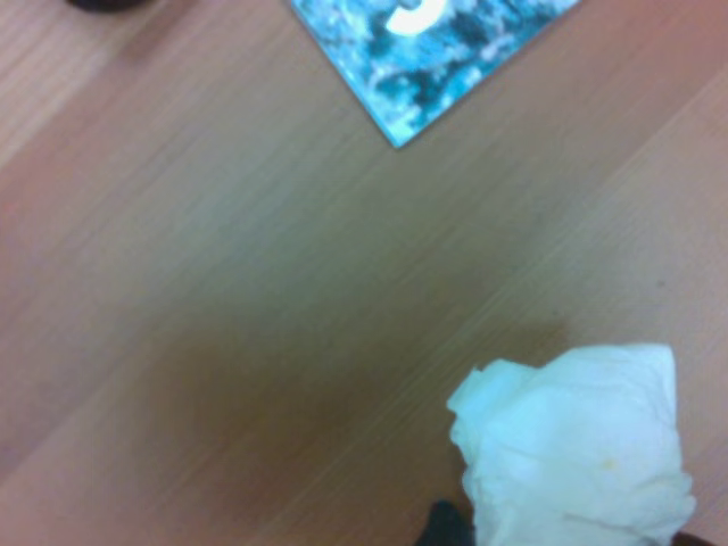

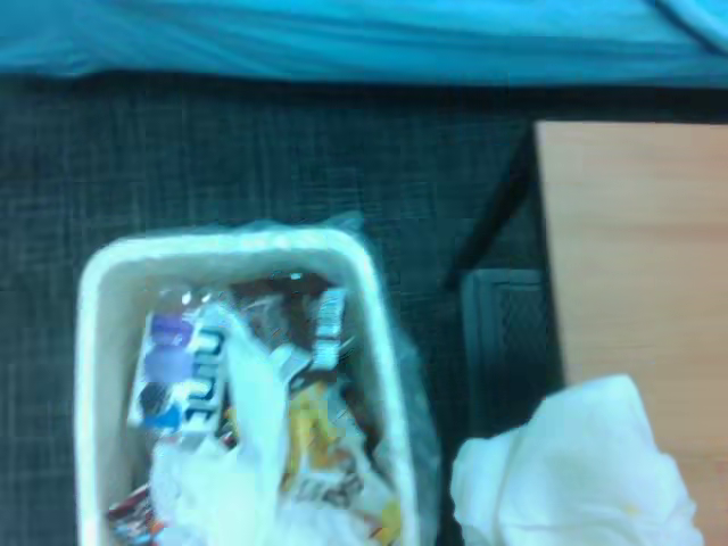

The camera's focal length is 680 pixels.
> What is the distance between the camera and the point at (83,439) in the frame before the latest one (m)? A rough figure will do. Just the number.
0.15
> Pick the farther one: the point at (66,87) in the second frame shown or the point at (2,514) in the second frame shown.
point at (66,87) in the second frame shown
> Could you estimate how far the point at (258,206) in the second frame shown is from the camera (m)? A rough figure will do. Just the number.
1.09
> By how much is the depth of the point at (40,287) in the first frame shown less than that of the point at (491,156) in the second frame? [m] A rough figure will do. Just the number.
0.99
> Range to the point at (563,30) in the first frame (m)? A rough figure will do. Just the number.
0.16
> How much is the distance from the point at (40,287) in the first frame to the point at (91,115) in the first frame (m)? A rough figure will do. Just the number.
0.04
